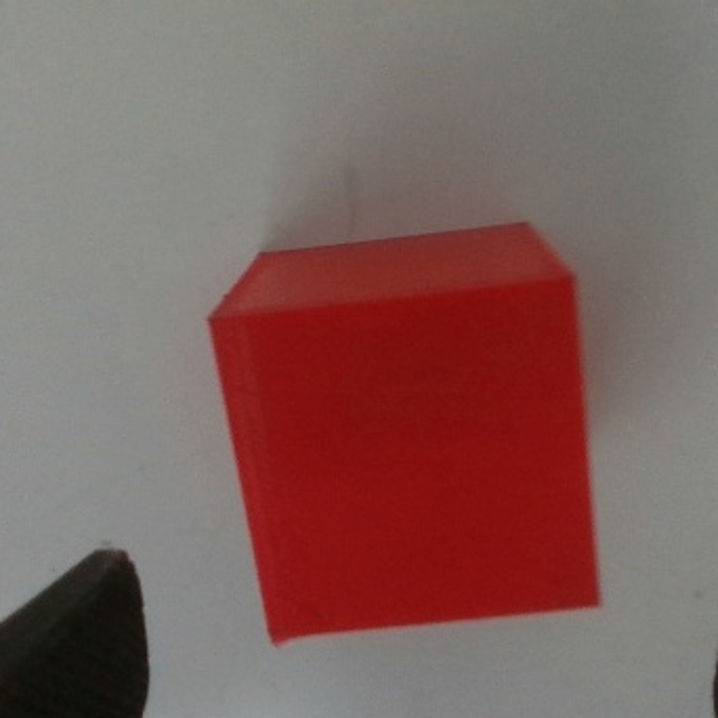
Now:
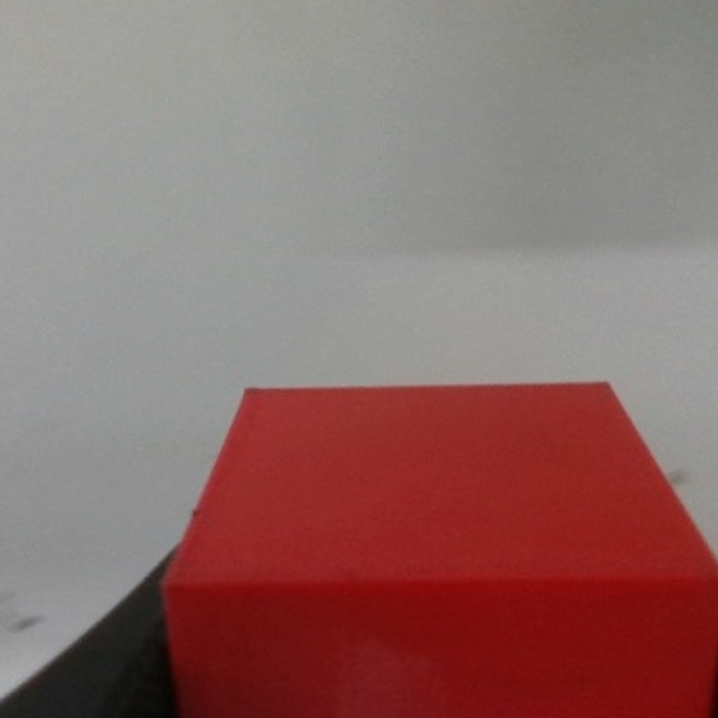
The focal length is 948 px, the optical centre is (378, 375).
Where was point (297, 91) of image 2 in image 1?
out of view
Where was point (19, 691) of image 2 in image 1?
on the gripper
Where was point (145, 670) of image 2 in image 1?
on the gripper
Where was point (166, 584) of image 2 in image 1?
on the gripper
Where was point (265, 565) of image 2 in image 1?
moved
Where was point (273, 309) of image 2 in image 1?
out of view
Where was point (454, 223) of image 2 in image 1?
out of view
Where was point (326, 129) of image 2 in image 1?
out of view
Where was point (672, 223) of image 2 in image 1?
out of view
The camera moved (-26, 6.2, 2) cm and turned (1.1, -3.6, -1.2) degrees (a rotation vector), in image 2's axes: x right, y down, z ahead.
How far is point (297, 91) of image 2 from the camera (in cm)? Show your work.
Same point in image 1: out of view, so can't triangulate
Estimated depth ≈ 18.4 cm
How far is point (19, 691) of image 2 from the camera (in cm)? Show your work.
Same point in image 1: it moves with the camera, so can't triangulate
Estimated depth ≈ 8.3 cm
